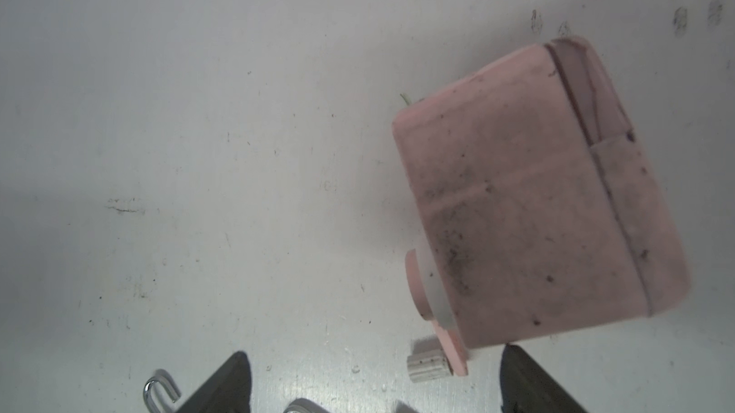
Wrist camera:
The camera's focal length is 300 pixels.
[request] Need depth of the pink box-shaped lock near (535, 203) from the camera.
[reply] Around 8.2 cm.
[request] Move the jaws to point at the pink box-shaped lock near (535, 203): how far each way?
[reply] Right: 4.6 cm, then up: 5.0 cm.
